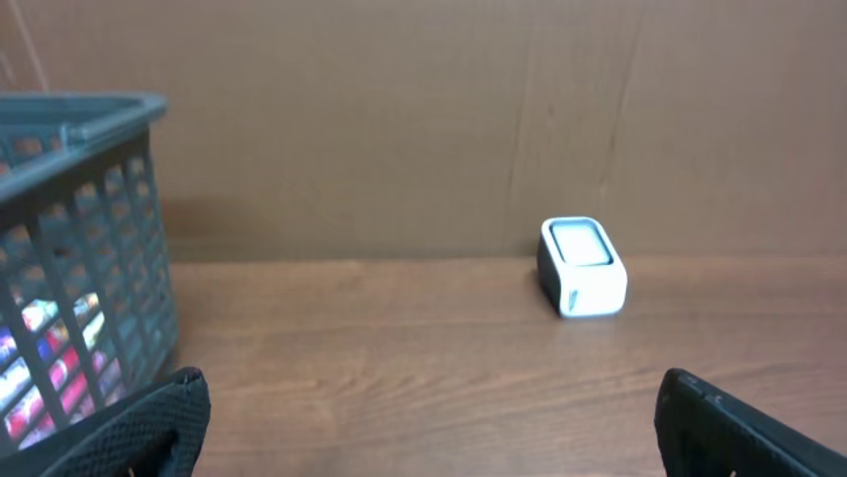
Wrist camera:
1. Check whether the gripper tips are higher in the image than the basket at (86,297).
no
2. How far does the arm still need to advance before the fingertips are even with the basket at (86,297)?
18.1 cm
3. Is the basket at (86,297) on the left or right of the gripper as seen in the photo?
left
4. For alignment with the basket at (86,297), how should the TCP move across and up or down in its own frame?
23.9 cm to the left; 9.7 cm down
